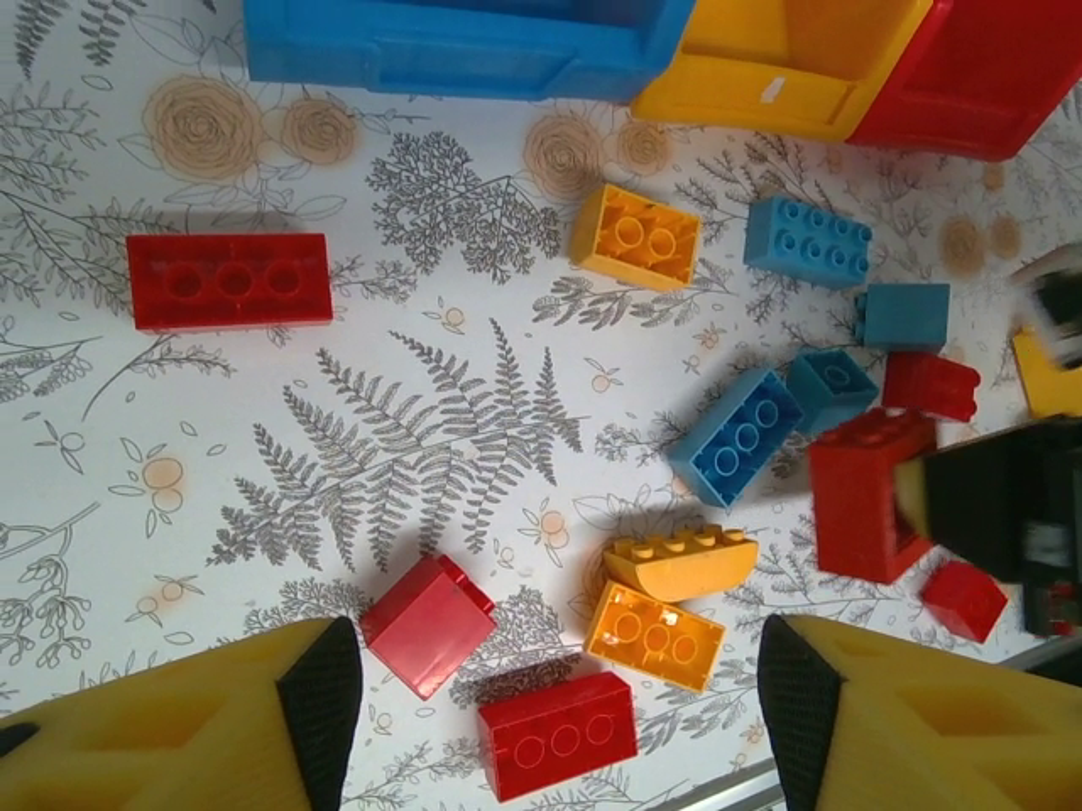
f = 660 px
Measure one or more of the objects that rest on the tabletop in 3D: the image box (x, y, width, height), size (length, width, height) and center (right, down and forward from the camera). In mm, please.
1. yellow toy brick: [570, 184, 130, 107]; [53, 39, 33]; [39, -71, 292] mm
2. yellow toy brick: [604, 525, 153, 78]; [64, 28, 32]; [60, 69, 298] mm
3. blue toy brick: [668, 368, 135, 141]; [70, 39, 25]; [90, 15, 314] mm
4. blue toy brick: [744, 198, 128, 91]; [63, 35, 24]; [133, -80, 333] mm

